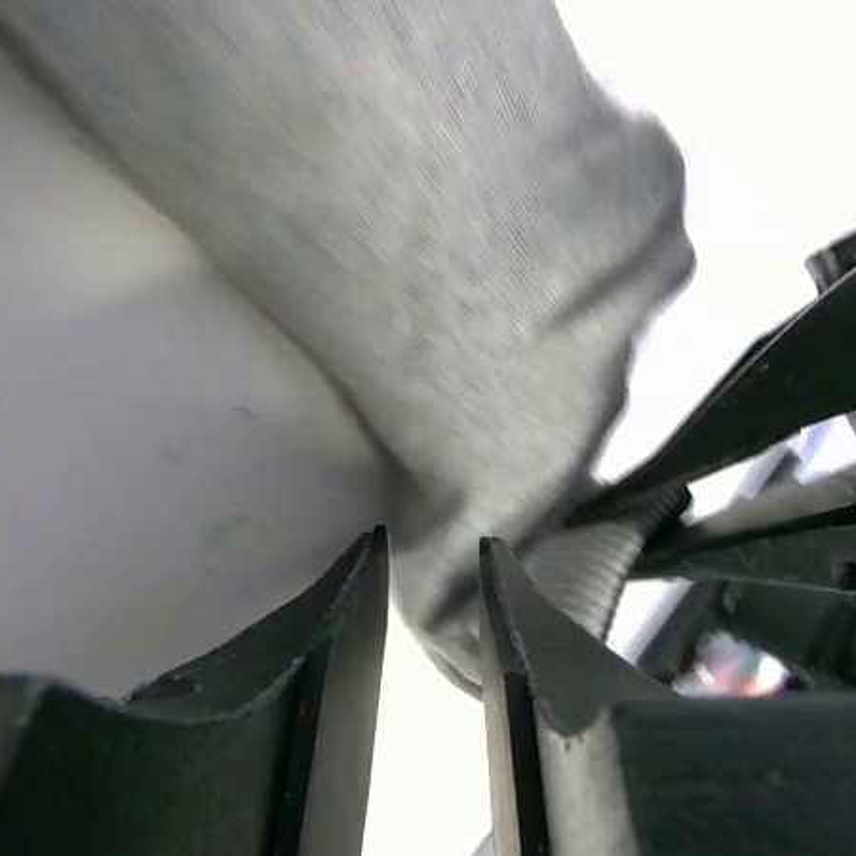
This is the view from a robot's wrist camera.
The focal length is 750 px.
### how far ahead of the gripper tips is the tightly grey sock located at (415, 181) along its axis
~3.1 centimetres

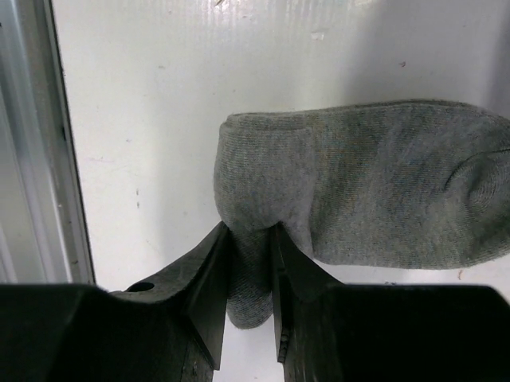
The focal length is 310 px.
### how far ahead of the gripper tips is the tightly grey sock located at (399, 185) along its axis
~1.5 centimetres

